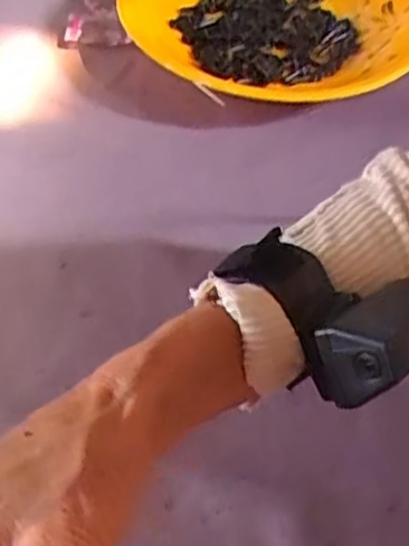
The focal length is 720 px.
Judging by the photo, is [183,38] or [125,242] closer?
[125,242]

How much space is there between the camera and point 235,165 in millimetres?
522

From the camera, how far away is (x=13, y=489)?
21.6 cm

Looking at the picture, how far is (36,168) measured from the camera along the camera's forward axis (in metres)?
0.51

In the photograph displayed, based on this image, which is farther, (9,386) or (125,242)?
(125,242)

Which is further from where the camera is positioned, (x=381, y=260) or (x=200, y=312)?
(x=381, y=260)

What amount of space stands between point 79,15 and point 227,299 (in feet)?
1.38

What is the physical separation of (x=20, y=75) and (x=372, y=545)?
41.5 cm

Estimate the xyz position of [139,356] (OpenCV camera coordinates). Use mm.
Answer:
(-24, 30, 260)

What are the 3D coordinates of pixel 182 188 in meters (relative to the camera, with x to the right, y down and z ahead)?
(-0.015, -0.057, 0.504)

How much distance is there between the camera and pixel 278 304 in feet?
0.94

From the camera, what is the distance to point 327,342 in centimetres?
27.4

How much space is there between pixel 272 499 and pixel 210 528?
35 mm

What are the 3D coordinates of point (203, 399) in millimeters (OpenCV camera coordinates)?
(0, 49, 275)

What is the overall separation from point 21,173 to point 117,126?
84mm

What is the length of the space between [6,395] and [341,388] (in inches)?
8.07

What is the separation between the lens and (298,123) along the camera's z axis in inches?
21.94

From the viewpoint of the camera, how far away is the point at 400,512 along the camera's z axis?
359 mm

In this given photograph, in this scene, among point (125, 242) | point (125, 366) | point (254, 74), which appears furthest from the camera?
point (254, 74)

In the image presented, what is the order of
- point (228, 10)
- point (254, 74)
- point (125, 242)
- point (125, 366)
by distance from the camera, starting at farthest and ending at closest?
point (228, 10)
point (254, 74)
point (125, 242)
point (125, 366)

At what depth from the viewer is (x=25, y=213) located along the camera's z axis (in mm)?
481

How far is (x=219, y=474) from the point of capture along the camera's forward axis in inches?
14.26

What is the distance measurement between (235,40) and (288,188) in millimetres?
162
